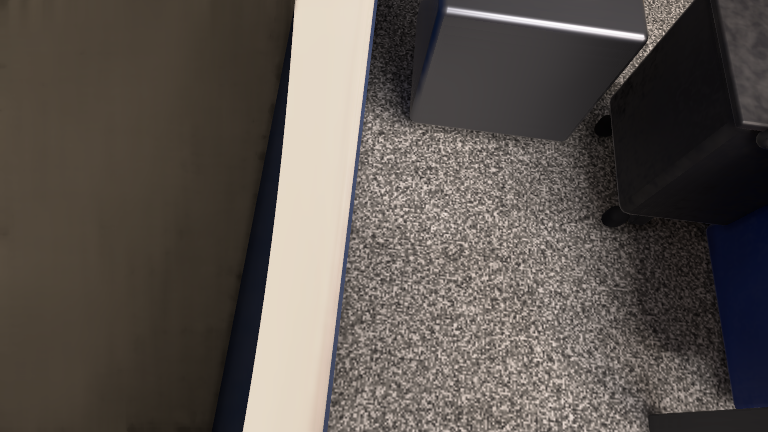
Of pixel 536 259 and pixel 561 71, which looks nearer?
pixel 561 71

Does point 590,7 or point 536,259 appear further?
point 536,259

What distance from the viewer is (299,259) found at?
0.106 feet

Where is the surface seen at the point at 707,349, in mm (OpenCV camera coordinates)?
(1271, 525, 2089)

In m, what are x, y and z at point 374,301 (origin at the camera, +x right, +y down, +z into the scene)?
(-0.036, 0.326, 2.026)

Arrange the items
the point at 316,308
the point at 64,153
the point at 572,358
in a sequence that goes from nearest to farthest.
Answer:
the point at 316,308 → the point at 64,153 → the point at 572,358

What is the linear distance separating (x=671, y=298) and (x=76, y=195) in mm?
2344

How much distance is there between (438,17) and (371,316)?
108.1 cm

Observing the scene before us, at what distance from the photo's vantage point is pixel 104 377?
0.290 meters

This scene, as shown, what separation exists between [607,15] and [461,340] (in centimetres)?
123.3

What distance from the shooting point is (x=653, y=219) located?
7.498 ft

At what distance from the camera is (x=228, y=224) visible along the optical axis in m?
0.543

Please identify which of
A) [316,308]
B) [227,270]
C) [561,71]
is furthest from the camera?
[561,71]

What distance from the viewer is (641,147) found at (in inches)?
76.38

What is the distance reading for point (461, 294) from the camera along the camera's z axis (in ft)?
6.796

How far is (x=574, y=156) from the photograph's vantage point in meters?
2.365

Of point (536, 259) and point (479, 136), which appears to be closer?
point (536, 259)

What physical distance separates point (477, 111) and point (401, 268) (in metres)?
0.703

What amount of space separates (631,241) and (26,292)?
234.6 cm

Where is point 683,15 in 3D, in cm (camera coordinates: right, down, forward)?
(99.9, -66.9, 177.4)

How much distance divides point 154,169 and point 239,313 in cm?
33.8

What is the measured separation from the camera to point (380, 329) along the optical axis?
6.523 ft

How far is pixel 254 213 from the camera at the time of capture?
680 mm
